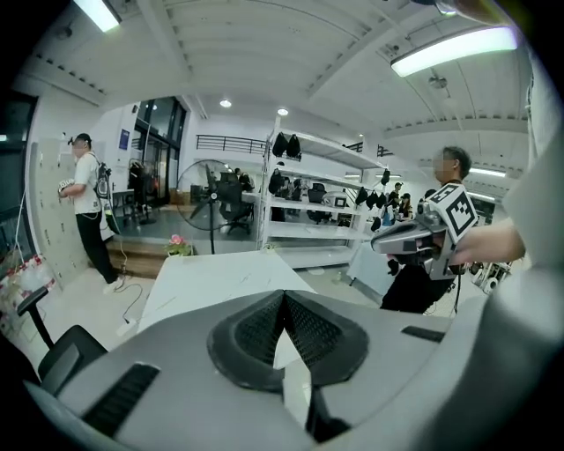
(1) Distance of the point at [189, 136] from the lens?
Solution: ~4430 millimeters
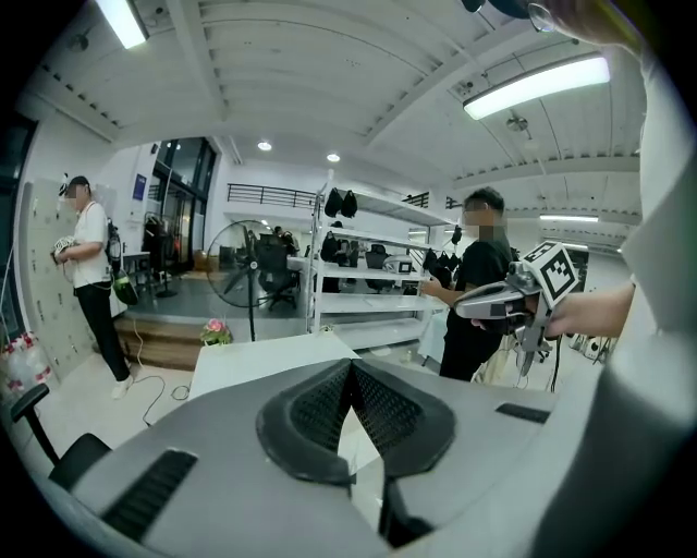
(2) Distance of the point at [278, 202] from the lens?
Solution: ~5586 millimeters
